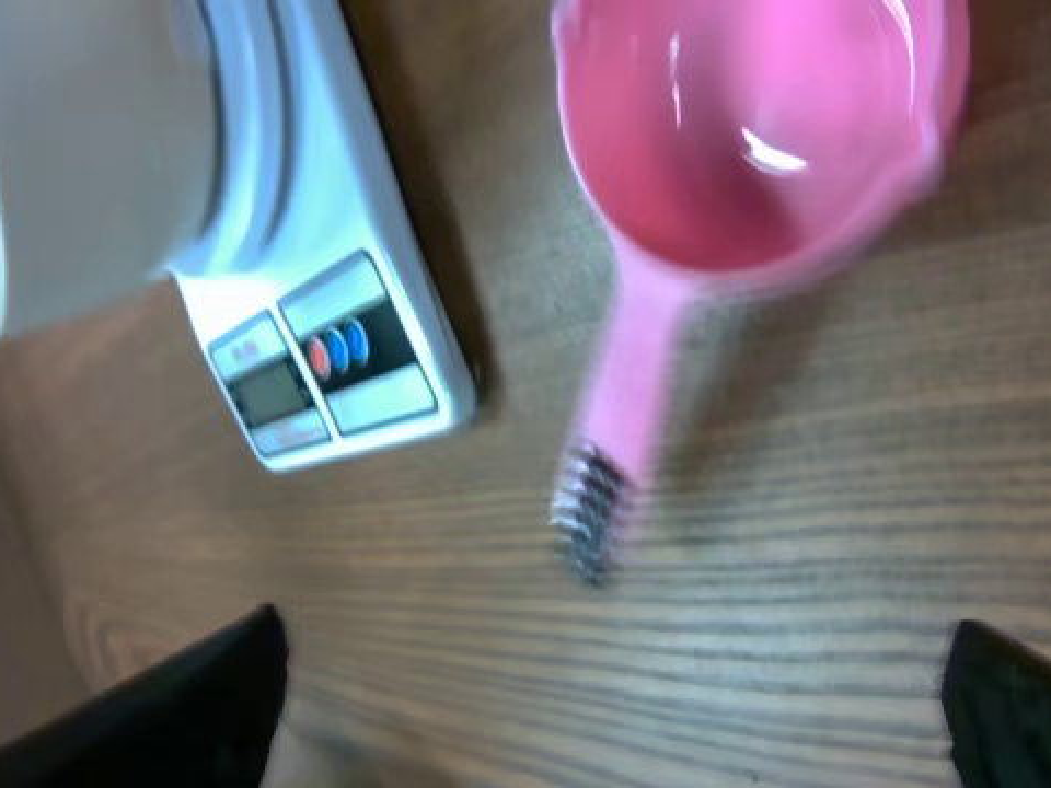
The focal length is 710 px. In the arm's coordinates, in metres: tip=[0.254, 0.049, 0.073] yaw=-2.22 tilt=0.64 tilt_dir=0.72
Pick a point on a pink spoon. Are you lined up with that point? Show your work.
Pink spoon: at (758, 110)
Where the gripper would land if lowered vertically: (840, 455)
Offset right in the picture ~ -0.022 m
Offset up in the picture ~ 0.072 m
Picture right, in the arm's axes = (cos(yaw), sin(yaw)) = (cos(-2.22), sin(-2.22)) = (-0.605, -0.797)
Picture up, in the arm's axes = (-sin(yaw), cos(yaw)) = (0.797, -0.605)
Move = offset right * picture right + offset up * picture up = -0.022 * (-0.605, -0.797) + 0.072 * (0.797, -0.605) = (0.071, -0.026) m
New position = tip + move = (0.254, 0.049) + (0.071, -0.026) = (0.325, 0.023) m
Length of the move = sqrt(0.071**2 + (-0.026)**2) = 0.076 m
Lined up (within 0.02 m)? 0.076 >= 0.02, so no
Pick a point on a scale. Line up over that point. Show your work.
Scale: at (325, 338)
Where the gripper would land if lowered vertically: (840, 455)
Offset right in the picture ~ -0.179 m
Offset up in the picture ~ 0.003 m
Picture right, in the arm's axes = (cos(yaw), sin(yaw)) = (cos(-2.22), sin(-2.22)) = (-0.605, -0.797)
Picture up, in the arm's axes = (-sin(yaw), cos(yaw)) = (0.797, -0.605)
Move = offset right * picture right + offset up * picture up = -0.179 * (-0.605, -0.797) + 0.003 * (0.797, -0.605) = (0.111, 0.141) m
New position = tip + move = (0.254, 0.049) + (0.111, 0.141) = (0.365, 0.190) m
Length of the move = sqrt(0.111**2 + 0.141**2) = 0.179 m
Lined up before moving (within 0.02 m)? 0.179 >= 0.02, so no
